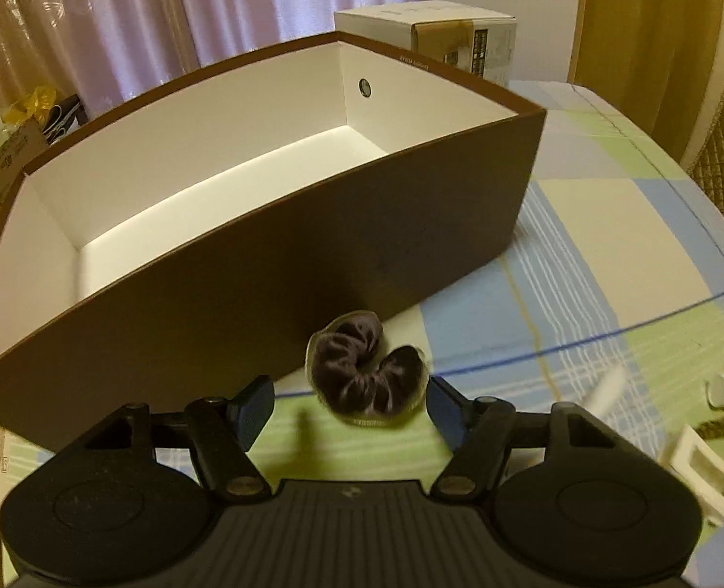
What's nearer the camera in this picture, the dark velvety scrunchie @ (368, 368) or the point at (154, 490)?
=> the point at (154, 490)
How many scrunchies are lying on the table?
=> There is one scrunchie on the table.
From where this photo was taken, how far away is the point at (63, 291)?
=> 9.2 inches
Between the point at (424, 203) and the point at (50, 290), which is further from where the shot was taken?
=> the point at (50, 290)
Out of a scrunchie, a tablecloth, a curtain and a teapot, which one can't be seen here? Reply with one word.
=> Teapot
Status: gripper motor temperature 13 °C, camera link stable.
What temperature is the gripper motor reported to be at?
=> The gripper motor is reported to be at 13 °C.
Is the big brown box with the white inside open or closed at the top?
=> It is open at the top.
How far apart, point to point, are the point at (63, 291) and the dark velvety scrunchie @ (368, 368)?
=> 10.7 inches
